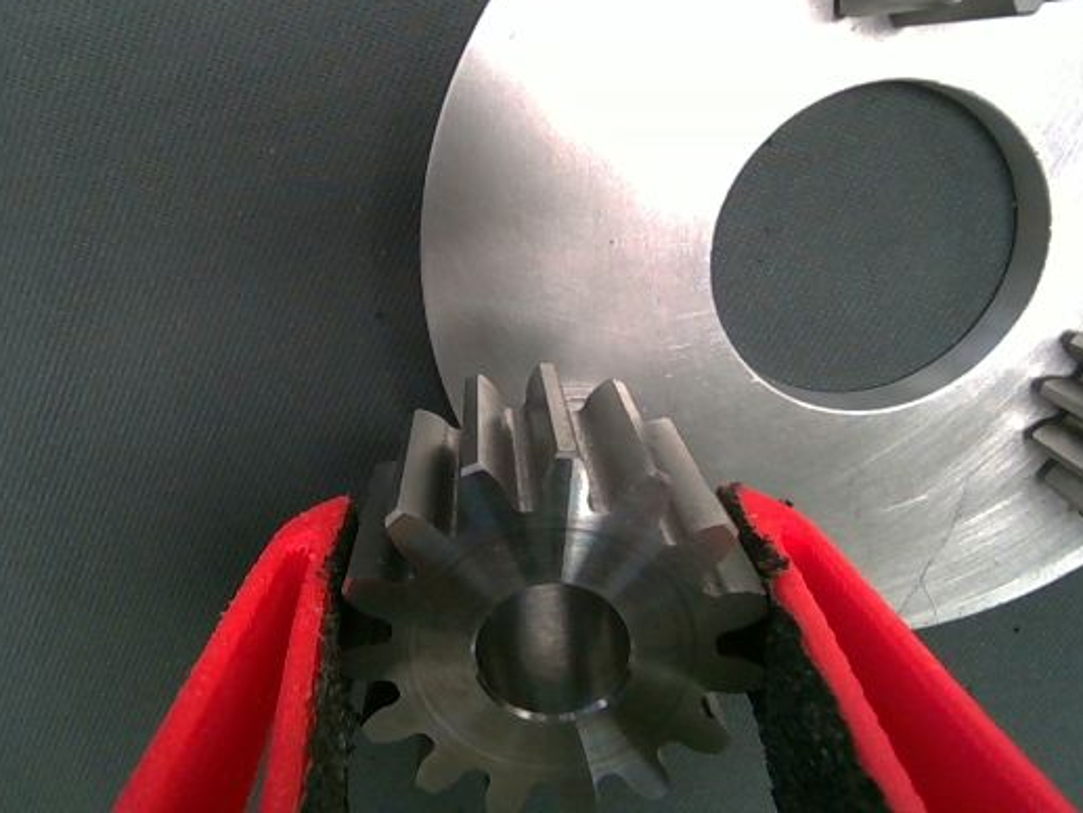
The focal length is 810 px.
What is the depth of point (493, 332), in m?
0.118
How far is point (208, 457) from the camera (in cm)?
13.0
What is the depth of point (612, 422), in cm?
8.6
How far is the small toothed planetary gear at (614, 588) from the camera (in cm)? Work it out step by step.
Physical size ≈ 3.9 cm
Endpoints: (344, 588), (761, 588)
Size in the image = 761 - 344 = 417 px
Depth = focal length · physical size / size in the image = 810 · 3.9 / 417 = 7.6 cm
